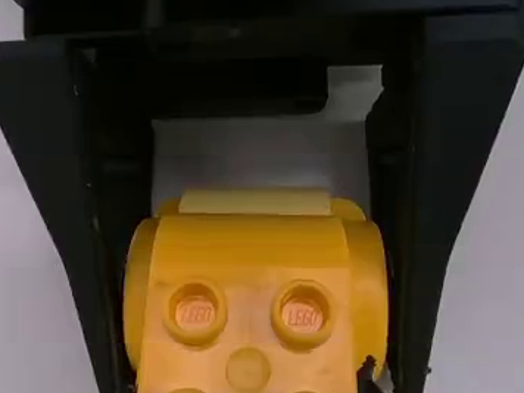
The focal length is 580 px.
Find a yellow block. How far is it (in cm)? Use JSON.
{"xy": [255, 311], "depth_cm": 8.9}
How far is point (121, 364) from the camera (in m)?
0.124
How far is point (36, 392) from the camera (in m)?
0.141
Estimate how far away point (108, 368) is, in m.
0.124
